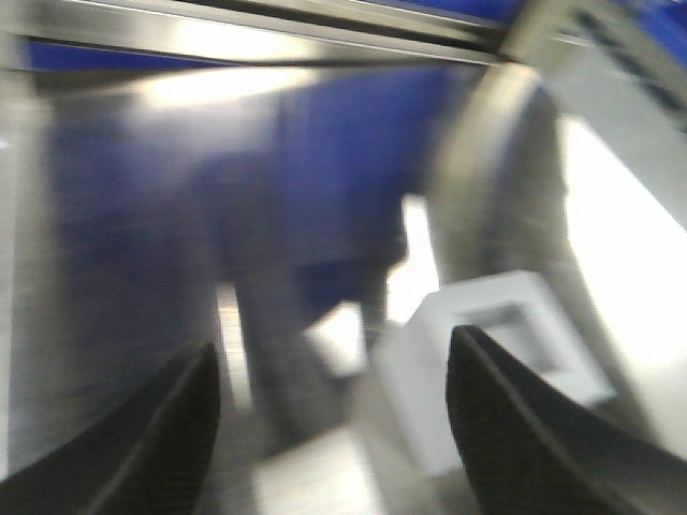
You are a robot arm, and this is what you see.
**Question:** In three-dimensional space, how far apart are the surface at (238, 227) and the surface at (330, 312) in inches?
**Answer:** 3.9 in

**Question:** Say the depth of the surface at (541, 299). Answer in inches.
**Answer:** 13.4 in

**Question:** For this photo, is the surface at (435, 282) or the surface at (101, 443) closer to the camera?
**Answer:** the surface at (101, 443)

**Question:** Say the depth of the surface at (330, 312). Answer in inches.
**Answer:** 14.9 in

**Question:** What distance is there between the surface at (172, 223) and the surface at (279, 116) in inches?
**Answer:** 6.8 in

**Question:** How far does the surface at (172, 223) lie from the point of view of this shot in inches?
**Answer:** 15.6 in

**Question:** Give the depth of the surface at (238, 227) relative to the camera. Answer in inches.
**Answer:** 16.1 in

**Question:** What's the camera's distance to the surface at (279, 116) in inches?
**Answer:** 20.2 in

